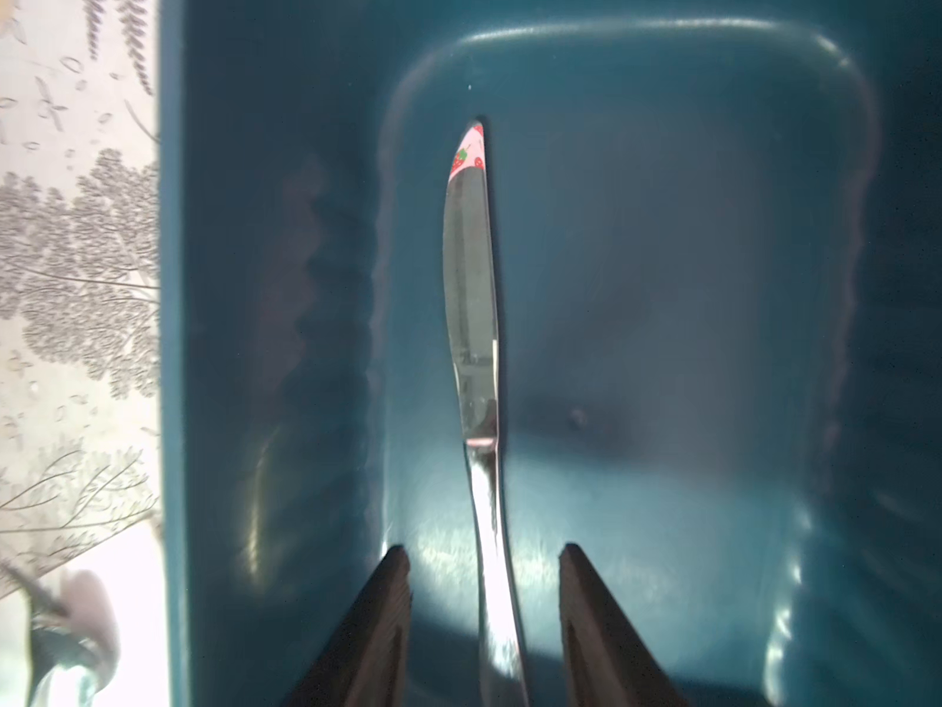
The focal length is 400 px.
Where would you grab the blue tub at 774,178, its left or right side, to pull it in toward the middle of the image? left
After spinning the image a half circle, would the blue tub at 774,178 lie left or right of centre? left
